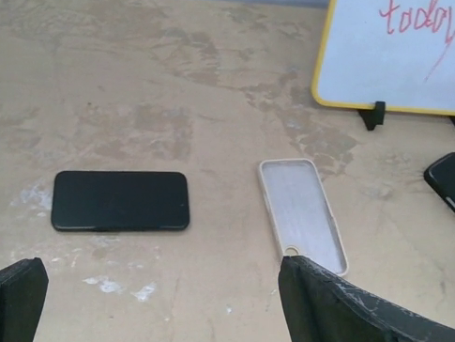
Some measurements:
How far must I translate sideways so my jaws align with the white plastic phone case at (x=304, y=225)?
0.146 meters to the right
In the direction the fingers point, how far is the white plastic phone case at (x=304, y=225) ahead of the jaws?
0.209 meters
